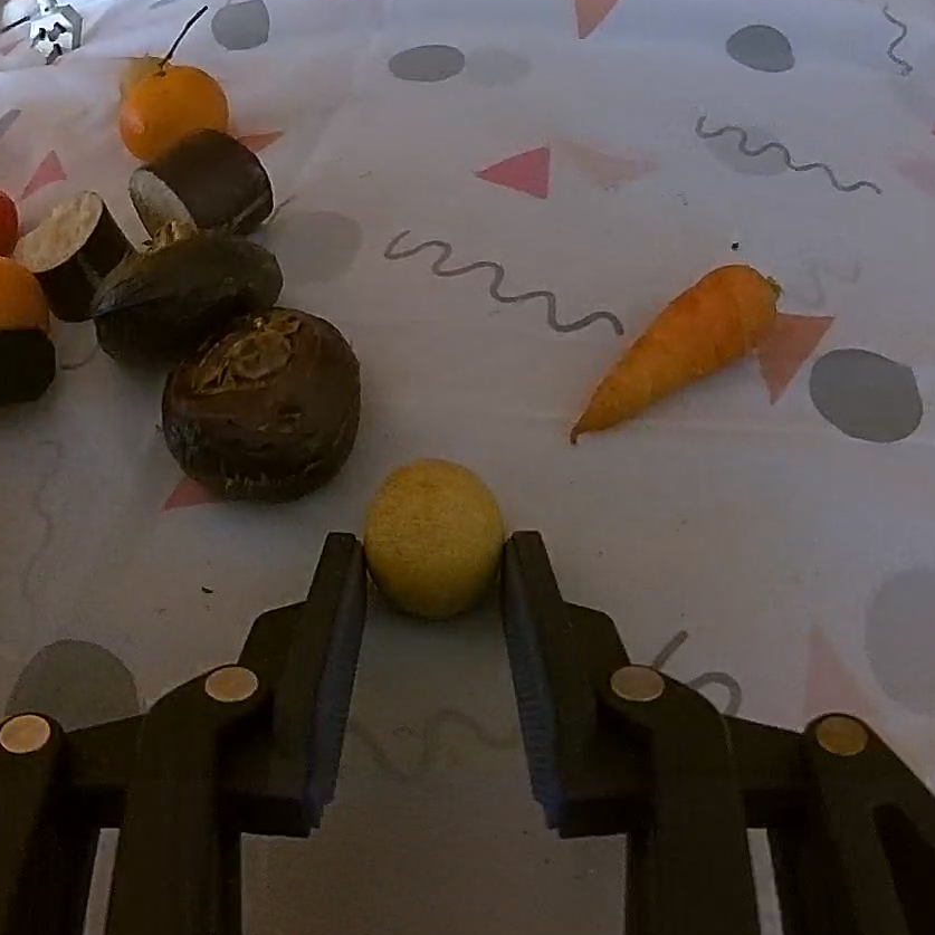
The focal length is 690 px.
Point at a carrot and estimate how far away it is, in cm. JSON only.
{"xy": [683, 345], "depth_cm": 14.0}
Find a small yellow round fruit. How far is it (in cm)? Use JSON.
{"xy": [433, 537], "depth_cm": 11.1}
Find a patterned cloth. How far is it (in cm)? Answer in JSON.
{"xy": [895, 485], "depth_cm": 12.2}
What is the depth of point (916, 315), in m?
0.151
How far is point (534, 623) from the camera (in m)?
0.090
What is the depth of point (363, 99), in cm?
24.3
